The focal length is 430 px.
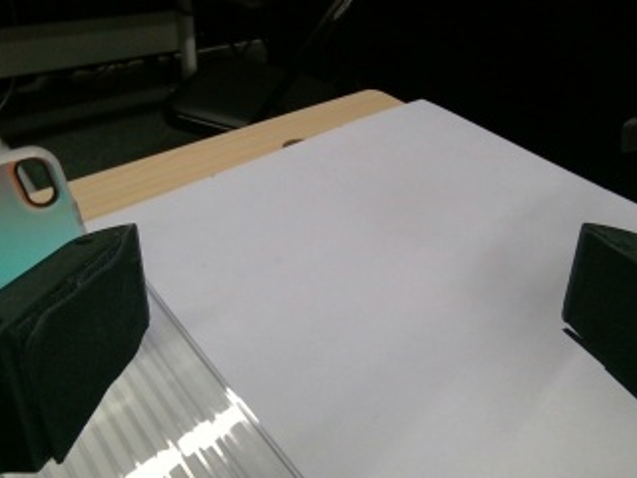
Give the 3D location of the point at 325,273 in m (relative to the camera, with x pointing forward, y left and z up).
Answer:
(0.388, -0.007, -0.031)

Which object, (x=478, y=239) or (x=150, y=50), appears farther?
(x=150, y=50)

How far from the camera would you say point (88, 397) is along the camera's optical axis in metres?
0.073

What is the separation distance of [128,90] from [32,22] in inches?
21.01

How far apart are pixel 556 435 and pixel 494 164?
0.362 meters

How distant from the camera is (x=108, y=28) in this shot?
4.912 feet

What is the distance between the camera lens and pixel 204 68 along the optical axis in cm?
116.0

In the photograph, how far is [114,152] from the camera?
1.559 metres

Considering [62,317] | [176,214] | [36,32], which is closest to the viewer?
[62,317]

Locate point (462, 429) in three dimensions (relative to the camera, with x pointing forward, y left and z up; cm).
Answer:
(29.6, -10.0, -13.2)

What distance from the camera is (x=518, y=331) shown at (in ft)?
1.194

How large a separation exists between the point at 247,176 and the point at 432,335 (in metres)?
0.263

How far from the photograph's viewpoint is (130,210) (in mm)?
421

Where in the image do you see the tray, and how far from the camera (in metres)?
(184, 419), 0.279 metres

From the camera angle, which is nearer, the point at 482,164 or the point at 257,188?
the point at 257,188

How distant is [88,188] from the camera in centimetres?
46.6

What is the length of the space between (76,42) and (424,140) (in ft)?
4.594

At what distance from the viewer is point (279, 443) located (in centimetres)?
27.6
